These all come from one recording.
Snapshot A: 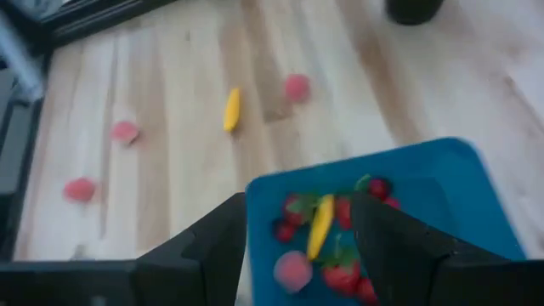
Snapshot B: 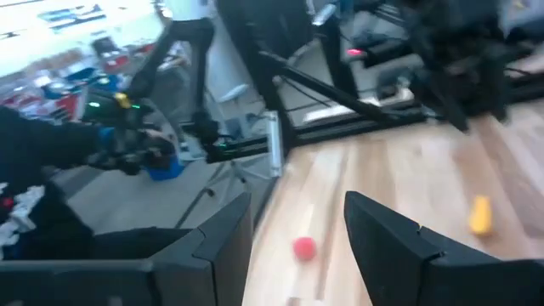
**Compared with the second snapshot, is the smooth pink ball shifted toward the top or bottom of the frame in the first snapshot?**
top

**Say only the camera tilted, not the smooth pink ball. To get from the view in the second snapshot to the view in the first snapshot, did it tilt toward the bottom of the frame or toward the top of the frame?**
toward the bottom of the frame

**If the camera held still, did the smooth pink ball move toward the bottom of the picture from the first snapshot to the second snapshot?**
yes

